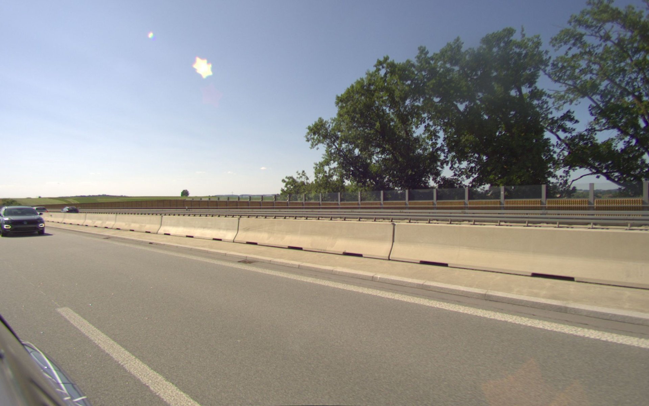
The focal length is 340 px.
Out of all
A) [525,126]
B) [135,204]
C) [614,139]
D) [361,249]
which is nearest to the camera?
[361,249]

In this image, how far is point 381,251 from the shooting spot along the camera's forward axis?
7668mm

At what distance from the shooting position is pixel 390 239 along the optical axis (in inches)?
300

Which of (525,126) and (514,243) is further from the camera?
(525,126)

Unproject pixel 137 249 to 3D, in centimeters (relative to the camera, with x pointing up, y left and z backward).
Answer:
(-163, 646, -1194)

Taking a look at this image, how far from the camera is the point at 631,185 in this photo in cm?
2539

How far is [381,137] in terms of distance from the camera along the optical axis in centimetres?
2825

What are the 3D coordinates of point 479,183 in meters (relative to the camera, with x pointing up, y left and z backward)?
(1.35, -12.44, -26.15)

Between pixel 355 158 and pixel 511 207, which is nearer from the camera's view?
pixel 511 207

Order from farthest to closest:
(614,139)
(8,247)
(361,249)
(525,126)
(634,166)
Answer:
(614,139) → (525,126) → (634,166) → (8,247) → (361,249)

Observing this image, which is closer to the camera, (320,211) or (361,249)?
(361,249)

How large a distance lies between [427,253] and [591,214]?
13767mm

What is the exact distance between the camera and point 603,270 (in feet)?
16.9

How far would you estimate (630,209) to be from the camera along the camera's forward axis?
1580 cm

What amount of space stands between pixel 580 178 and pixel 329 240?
2909 cm

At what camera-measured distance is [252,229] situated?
11017 mm

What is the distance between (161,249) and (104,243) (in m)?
4.39

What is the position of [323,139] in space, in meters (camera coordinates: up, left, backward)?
(5.81, -0.38, -32.52)

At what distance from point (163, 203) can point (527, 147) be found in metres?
44.9

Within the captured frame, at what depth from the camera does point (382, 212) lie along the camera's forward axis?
2322 cm

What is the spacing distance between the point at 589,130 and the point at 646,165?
15.9 feet

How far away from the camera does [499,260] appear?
6092 mm

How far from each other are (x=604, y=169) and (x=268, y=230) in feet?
103
